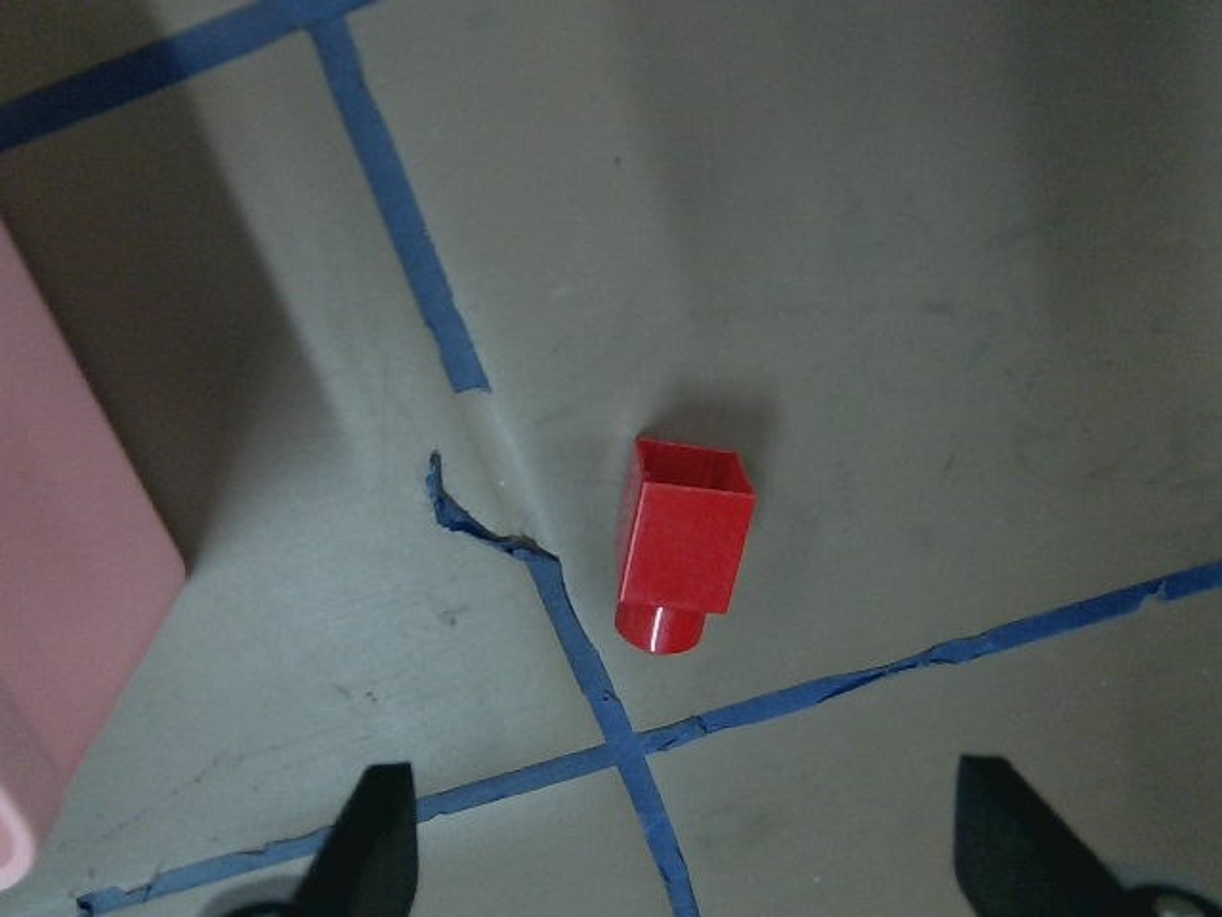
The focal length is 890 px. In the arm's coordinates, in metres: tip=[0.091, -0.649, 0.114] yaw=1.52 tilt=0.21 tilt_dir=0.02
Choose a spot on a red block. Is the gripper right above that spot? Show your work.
Red block: pixel (690, 491)
Where the gripper would land: (653, 577)
Offset right in the picture: about 0.010 m
Offset up in the picture: about 0.024 m
Picture right, in the arm's axes = (cos(yaw), sin(yaw)) = (cos(1.52), sin(1.52)) = (0.051, 0.999)
Picture up, in the arm's axes = (-sin(yaw), cos(yaw)) = (-0.999, 0.051)
Move = offset right * picture right + offset up * picture up = 0.010 * (0.051, 0.999) + 0.024 * (-0.999, 0.051) = (-0.023, 0.011) m
New position = tip + move = (0.091, -0.649) + (-0.023, 0.011) = (0.068, -0.638) m
Distance to move = sqrt((-0.023)^2 + 0.011^2) = 0.025 m
Lined up (within 0.02 m)? 0.025 >= 0.02, so no
